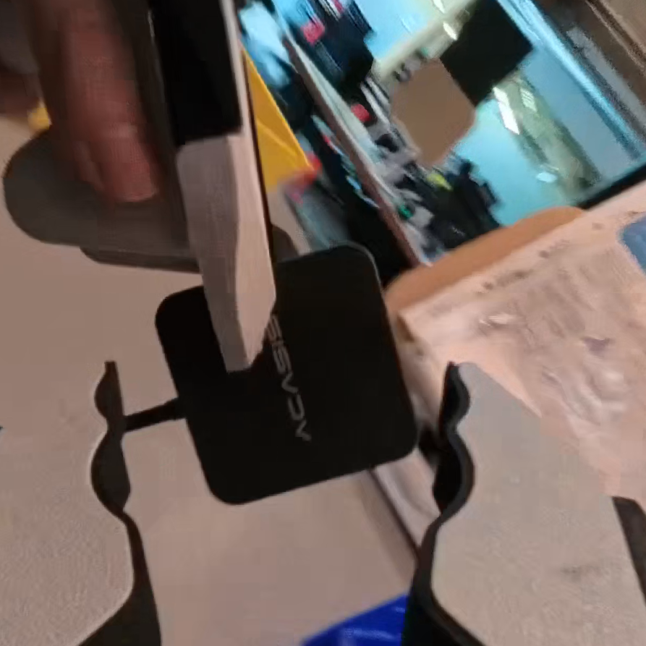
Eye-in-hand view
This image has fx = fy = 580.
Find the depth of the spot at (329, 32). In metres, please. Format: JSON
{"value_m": 4.744}
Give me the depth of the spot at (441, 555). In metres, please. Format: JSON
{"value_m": 0.076}
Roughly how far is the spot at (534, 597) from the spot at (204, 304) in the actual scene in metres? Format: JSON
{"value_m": 0.109}
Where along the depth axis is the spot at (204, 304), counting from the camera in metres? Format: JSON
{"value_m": 0.154}
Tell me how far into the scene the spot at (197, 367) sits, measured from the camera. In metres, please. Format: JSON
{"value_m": 0.154}
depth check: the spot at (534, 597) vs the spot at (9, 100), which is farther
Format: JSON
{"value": "spot at (9, 100)"}
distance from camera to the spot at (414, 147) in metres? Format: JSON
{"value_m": 2.142}
